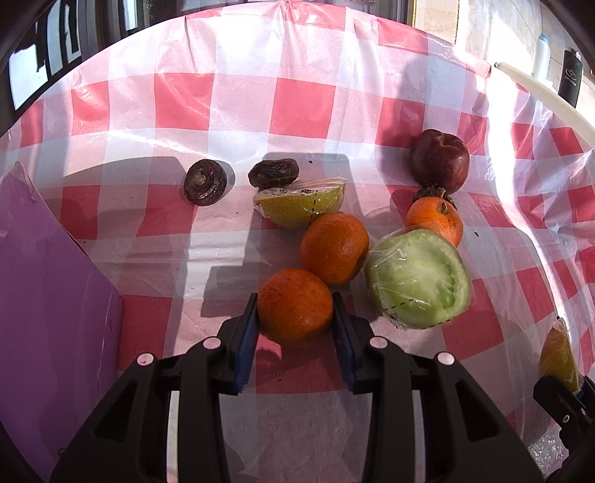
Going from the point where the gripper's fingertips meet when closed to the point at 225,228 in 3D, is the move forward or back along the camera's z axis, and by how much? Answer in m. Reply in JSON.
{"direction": "forward", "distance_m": 0.036}

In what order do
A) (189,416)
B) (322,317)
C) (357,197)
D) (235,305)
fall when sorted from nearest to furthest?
(189,416) → (322,317) → (235,305) → (357,197)

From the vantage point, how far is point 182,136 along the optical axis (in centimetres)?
17.3

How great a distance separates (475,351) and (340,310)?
0.10 m

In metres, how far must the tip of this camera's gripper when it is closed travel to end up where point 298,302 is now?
0.04

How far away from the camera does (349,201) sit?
0.18 metres

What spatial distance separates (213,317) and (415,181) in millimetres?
220

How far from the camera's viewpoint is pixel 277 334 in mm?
98

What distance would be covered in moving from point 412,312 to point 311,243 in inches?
2.44

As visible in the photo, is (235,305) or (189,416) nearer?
(189,416)

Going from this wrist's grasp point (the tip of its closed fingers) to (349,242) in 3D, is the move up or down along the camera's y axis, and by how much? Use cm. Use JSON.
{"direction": "up", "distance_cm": 3.6}

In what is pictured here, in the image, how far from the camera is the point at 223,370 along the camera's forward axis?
0.07 meters

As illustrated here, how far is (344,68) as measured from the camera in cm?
15.6

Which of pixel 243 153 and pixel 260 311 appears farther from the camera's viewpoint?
pixel 243 153

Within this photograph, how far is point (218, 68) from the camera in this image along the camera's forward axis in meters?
0.14

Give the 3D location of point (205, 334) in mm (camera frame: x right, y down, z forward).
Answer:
(-52, 51, 116)

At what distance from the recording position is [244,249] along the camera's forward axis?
15.5 centimetres

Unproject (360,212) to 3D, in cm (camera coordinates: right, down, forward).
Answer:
(5.1, -2.5, 17.8)

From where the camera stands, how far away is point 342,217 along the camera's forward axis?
0.398 feet

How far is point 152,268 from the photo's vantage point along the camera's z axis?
0.469ft

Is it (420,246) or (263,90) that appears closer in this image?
(420,246)

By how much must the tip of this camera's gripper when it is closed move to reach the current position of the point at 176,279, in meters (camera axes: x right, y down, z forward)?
(-0.081, -0.011, 0.008)

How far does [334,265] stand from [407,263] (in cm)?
3.8

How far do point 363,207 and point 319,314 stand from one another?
114 millimetres

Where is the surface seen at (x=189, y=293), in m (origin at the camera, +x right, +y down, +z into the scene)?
(-0.068, 0.031, 0.132)

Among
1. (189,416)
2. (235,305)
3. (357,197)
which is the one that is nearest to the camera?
(189,416)

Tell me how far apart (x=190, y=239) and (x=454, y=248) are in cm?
17.9
